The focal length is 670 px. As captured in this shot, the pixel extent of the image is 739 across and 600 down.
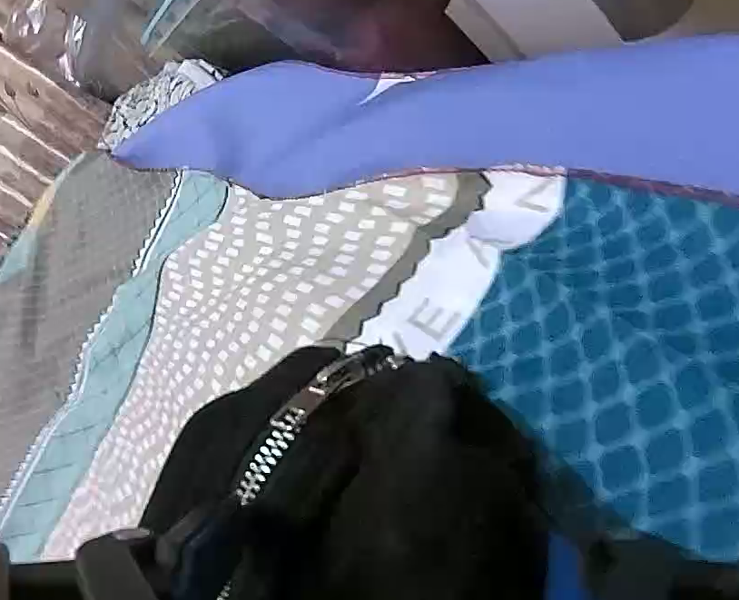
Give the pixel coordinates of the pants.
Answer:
(389, 488)

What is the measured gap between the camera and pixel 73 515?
49.2 centimetres

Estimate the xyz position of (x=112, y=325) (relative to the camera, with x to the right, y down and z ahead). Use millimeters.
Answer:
(-223, 19, 550)

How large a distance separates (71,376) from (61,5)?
820 mm

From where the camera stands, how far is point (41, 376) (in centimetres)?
58.8

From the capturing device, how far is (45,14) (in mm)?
1074

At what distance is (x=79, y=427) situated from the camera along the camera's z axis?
1.744 ft

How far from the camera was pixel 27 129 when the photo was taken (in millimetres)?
1156

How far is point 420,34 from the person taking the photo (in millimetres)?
462

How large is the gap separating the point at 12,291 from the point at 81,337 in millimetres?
181

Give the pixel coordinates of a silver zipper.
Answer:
(290,434)

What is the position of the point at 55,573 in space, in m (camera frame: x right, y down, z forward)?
(-0.045, 0.038, 0.082)

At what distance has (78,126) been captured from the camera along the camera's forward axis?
119.5cm

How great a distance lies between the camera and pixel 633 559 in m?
0.08
